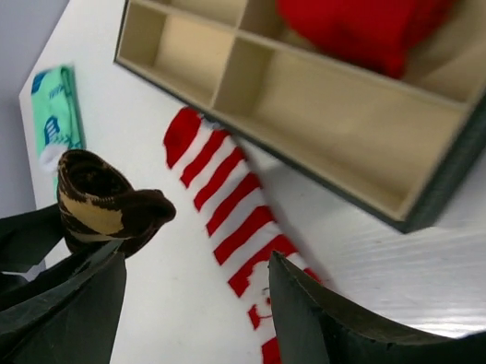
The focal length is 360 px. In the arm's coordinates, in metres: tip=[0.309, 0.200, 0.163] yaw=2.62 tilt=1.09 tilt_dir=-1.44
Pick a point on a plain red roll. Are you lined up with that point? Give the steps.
Plain red roll: pixel (358, 28)
Where the gripper would land, going straight down: (369, 233)
Offset right in the picture ≈ 0.013 m, after correcting for the viewing angle (in raw pixels, the point is left of the landing spot)
Offset up in the picture ≈ 0.117 m
Picture right, in the arm's axes = (cos(yaw), sin(yaw)) = (cos(2.62), sin(2.62)) = (-0.867, 0.498)
Picture up, in the arm's axes = (-sin(yaw), cos(yaw)) = (-0.498, -0.867)
Move = offset right × picture right + offset up × picture up = 0.013 × (-0.867, 0.498) + 0.117 × (-0.498, -0.867) = (-0.070, -0.095) m
New position = tip + move = (0.309, 0.200) + (-0.070, -0.095) = (0.239, 0.105) m
Distance to move = √((-0.070)² + (-0.095)²) = 0.118 m
Lined up (within 0.02 m)? 0.118 ≥ 0.02, so no
